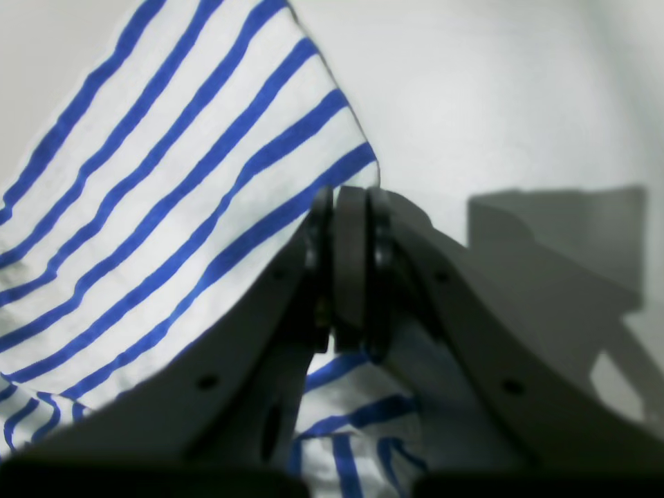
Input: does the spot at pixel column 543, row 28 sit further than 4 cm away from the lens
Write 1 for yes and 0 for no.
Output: 1
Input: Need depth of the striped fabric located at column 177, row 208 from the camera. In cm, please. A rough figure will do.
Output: approximately 16 cm
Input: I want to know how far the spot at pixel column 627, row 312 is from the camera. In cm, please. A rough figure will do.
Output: approximately 10 cm
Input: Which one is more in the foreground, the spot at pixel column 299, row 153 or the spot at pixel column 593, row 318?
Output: the spot at pixel column 593, row 318
